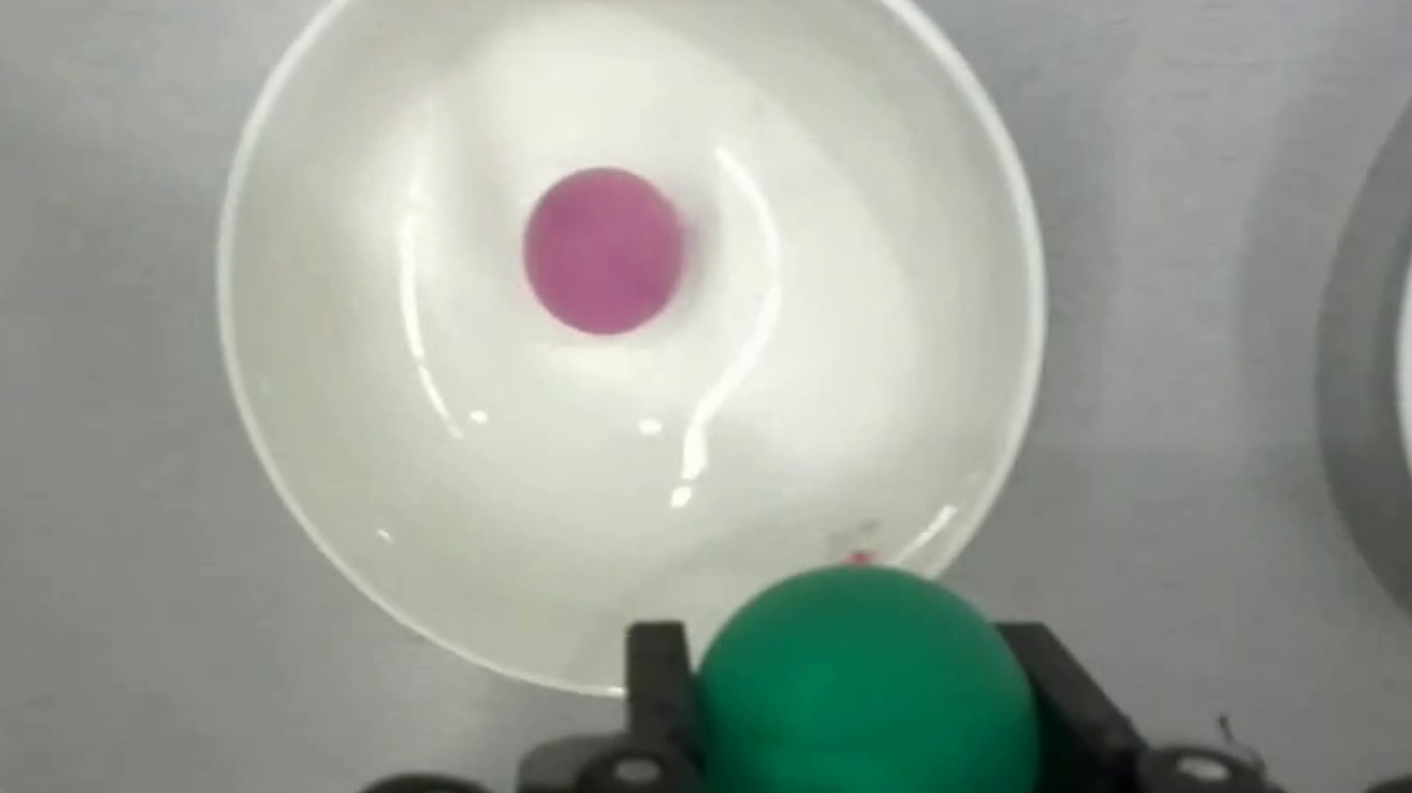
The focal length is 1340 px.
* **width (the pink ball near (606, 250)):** 4 cm.
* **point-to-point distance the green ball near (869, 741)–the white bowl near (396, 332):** 22 cm.
